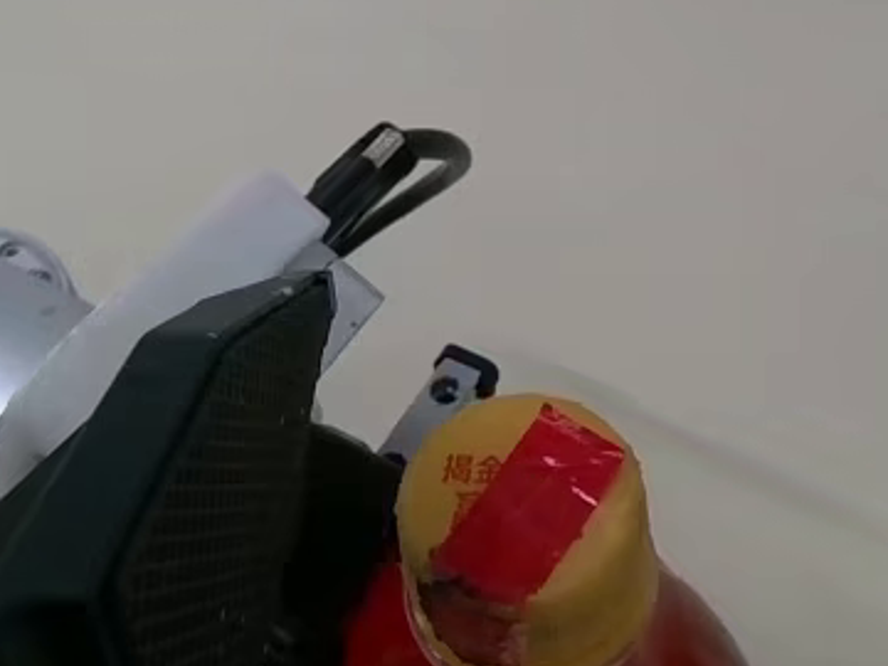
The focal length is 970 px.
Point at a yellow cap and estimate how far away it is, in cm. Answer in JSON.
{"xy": [585, 615], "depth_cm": 10.1}
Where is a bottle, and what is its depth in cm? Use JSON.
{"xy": [529, 662], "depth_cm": 10.4}
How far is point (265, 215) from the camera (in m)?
0.17
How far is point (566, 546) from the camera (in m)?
0.10
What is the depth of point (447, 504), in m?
0.10
